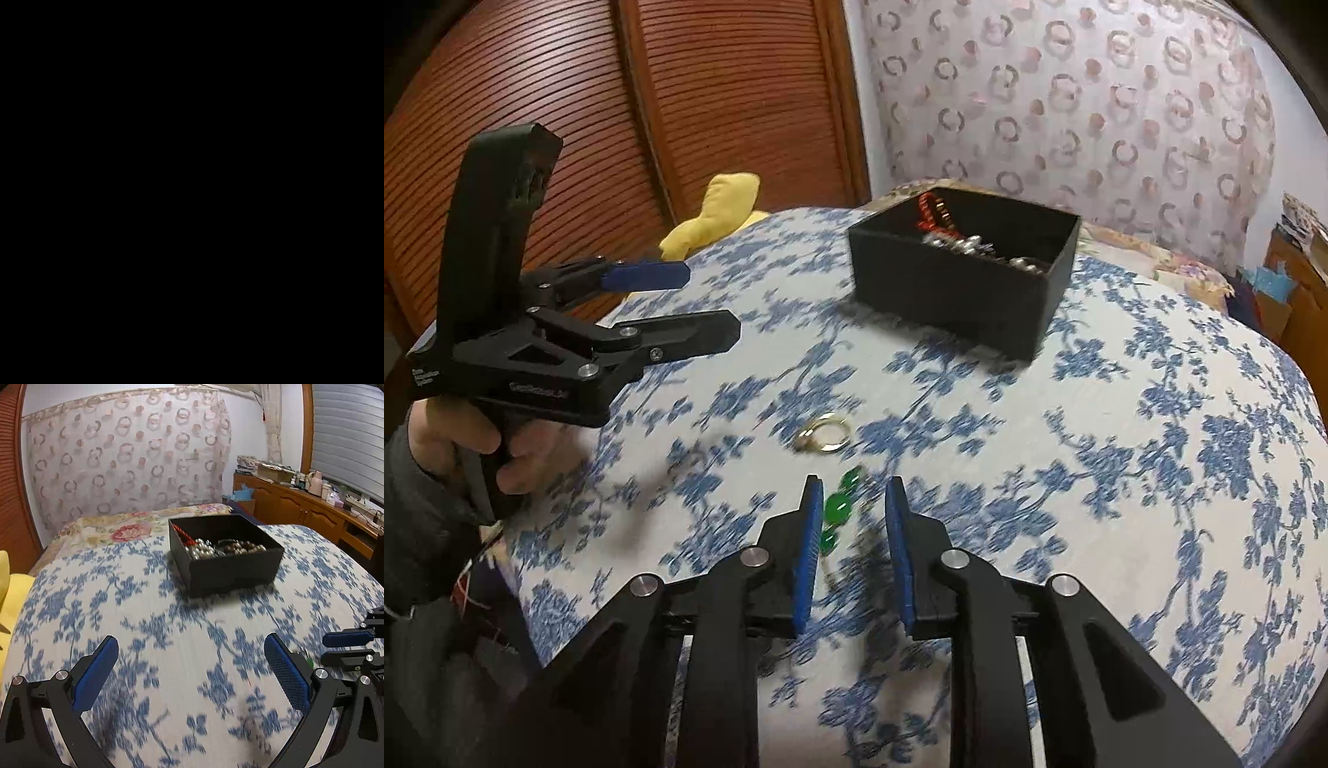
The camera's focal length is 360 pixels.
Please tell me the depth of the yellow plush toy at x=721, y=208 as seen from the camera.

57.7 cm

Which object has the greater depth, the spot at x=1030, y=447 or the spot at x=622, y=459?

the spot at x=622, y=459

dist the yellow plush toy at x=721, y=208 to the black box at x=951, y=296?

56.9 cm

Find the depth of the black box at x=951, y=296.

19.6 cm

Quick one: depth of the spot at x=1017, y=389?

18.0 cm

Distance of the spot at x=958, y=353 from the lens?

20.4 cm

Can you tell how far the spot at x=618, y=362 is from the camera?

10.1 cm

